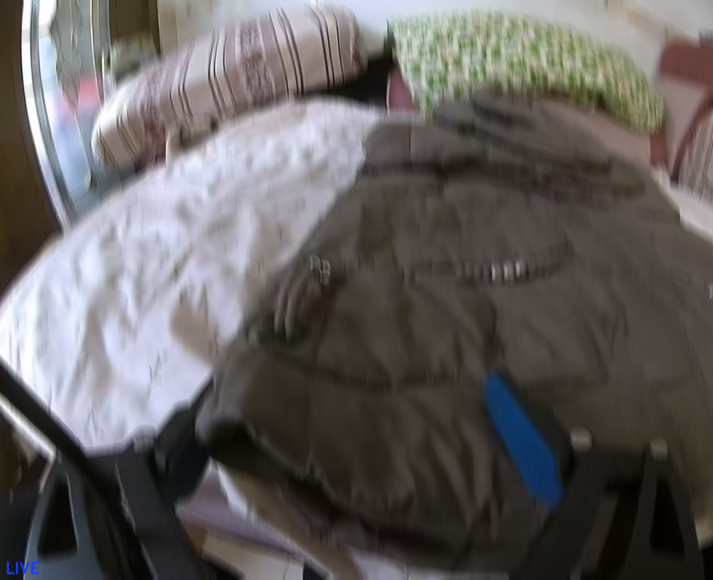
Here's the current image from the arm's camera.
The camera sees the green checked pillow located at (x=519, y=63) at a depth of 47.0 centimetres.
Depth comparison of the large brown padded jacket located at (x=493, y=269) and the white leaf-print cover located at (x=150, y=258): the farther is the white leaf-print cover.
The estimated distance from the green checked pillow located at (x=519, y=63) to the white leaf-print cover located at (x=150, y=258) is 72.9 centimetres.
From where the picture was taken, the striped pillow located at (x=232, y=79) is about 57.0 centimetres away.
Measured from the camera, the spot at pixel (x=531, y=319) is 15.6 centimetres away.
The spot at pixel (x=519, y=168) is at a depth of 31.6 centimetres.
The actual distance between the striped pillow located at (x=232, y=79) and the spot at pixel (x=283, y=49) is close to 13.8 centimetres.
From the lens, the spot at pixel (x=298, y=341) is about 13.0 centimetres away.
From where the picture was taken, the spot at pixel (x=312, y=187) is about 36.8 centimetres away.
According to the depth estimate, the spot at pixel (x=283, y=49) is 55.4 centimetres from the camera.
